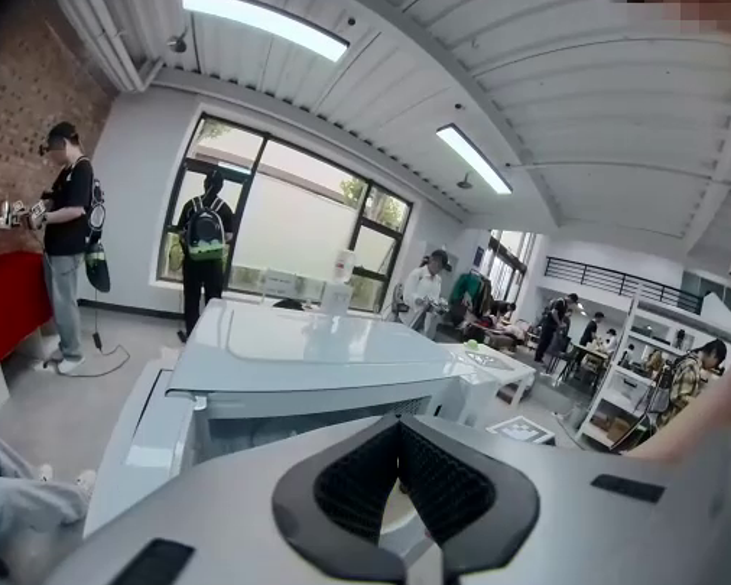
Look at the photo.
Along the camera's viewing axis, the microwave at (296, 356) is 25cm out.
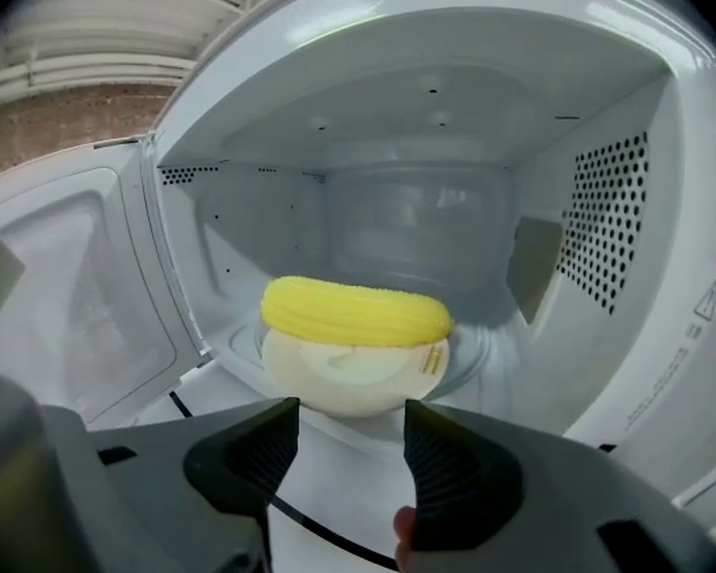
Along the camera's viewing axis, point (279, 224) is 26cm out.
